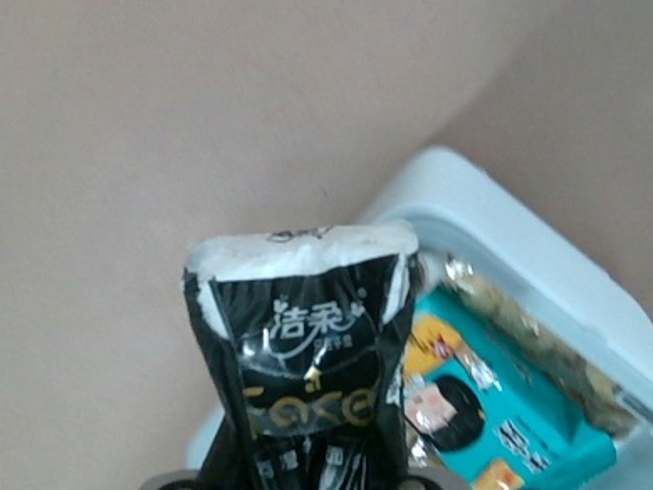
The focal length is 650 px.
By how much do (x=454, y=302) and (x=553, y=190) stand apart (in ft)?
0.33

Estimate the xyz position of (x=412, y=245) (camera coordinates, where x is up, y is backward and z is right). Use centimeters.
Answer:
(0.0, -13.4, 1.8)

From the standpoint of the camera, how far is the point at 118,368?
1.300ft

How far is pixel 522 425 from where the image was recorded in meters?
0.24

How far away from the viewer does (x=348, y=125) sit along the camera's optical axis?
0.31m

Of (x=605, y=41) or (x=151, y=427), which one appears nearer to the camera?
(x=605, y=41)

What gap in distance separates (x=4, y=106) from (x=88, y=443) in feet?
0.70

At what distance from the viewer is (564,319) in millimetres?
202

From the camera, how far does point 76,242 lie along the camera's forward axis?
14.59 inches

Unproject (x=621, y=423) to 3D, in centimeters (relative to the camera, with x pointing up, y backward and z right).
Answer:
(-6.6, -23.7, 10.9)

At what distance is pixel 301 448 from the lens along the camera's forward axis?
0.469 ft

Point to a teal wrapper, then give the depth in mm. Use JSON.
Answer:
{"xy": [519, 410], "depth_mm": 240}

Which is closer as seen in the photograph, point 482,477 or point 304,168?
point 482,477

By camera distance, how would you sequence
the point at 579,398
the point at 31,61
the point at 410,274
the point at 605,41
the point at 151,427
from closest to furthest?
1. the point at 410,274
2. the point at 579,398
3. the point at 605,41
4. the point at 31,61
5. the point at 151,427

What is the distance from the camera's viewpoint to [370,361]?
13.6 cm

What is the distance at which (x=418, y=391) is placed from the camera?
254mm

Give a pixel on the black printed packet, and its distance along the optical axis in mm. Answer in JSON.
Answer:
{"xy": [306, 376], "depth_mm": 136}

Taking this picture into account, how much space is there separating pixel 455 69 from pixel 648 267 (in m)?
0.13

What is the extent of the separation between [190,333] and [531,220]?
0.20 meters
